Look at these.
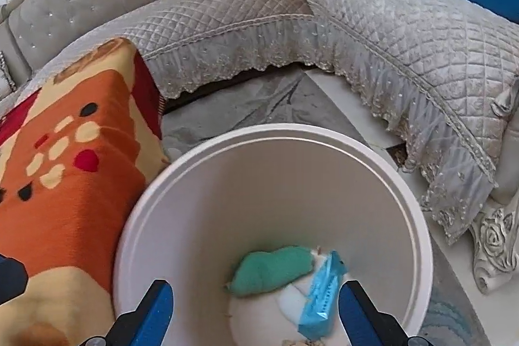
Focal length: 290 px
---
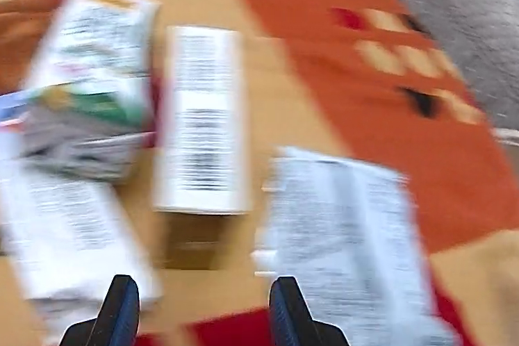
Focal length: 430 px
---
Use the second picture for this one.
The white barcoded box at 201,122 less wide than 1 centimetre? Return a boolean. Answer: false
